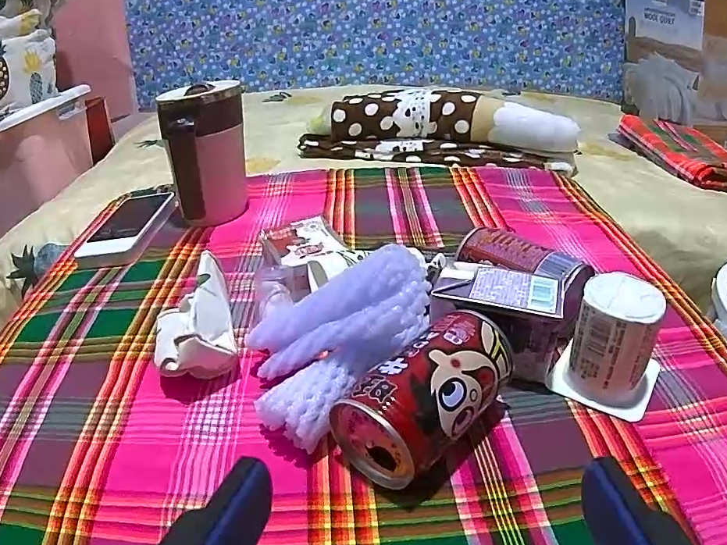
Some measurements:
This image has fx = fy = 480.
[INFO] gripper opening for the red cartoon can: 4.5 cm
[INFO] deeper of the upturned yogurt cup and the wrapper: the wrapper
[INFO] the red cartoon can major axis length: 9.6 cm
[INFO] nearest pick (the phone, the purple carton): the purple carton
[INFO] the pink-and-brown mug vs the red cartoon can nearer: the red cartoon can
